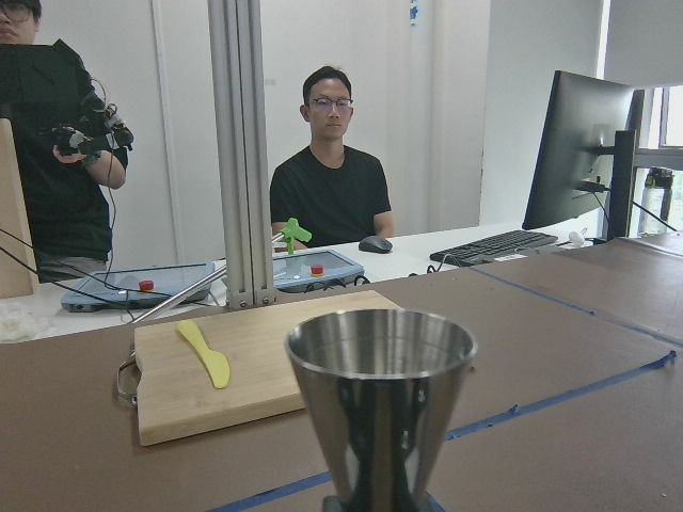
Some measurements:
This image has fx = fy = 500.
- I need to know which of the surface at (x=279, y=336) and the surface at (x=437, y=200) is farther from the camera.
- the surface at (x=437, y=200)
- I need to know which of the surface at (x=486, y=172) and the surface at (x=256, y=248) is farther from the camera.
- the surface at (x=486, y=172)
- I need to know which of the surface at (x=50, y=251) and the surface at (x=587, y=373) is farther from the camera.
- the surface at (x=50, y=251)
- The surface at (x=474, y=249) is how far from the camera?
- about 136 centimeters
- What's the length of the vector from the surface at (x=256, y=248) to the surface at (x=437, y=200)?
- about 213 centimeters
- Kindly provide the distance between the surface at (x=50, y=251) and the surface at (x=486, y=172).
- about 189 centimeters
